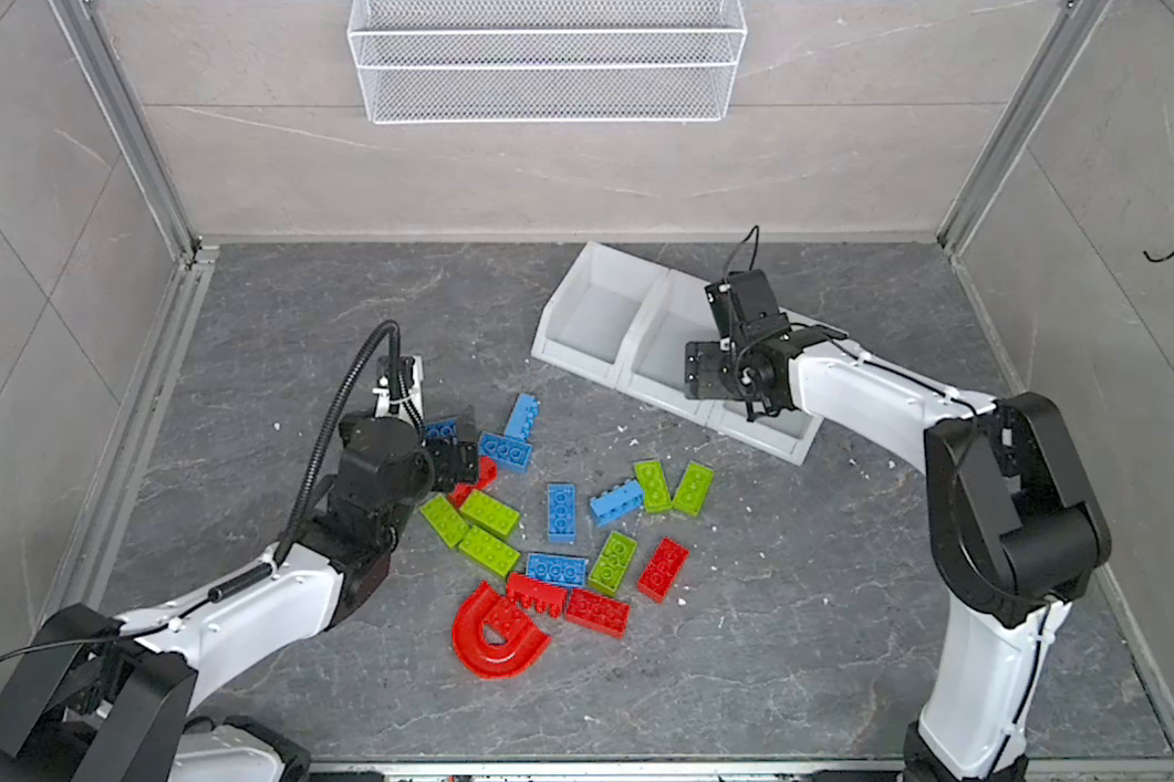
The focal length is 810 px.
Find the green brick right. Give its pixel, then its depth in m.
(608, 573), 0.882 m
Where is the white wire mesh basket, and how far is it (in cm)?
(672, 60), 89.9 cm
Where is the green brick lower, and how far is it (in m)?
(488, 549), 0.905 m
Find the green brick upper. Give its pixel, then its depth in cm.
(497, 515), 92.9 cm
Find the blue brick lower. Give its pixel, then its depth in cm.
(567, 571), 88.6 cm
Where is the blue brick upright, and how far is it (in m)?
(521, 424), 0.992 m
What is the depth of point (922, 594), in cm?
89.3
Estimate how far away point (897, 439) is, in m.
0.606
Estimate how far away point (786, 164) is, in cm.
116.1
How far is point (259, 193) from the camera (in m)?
1.205
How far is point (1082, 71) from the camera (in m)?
0.999
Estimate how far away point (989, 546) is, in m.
0.512
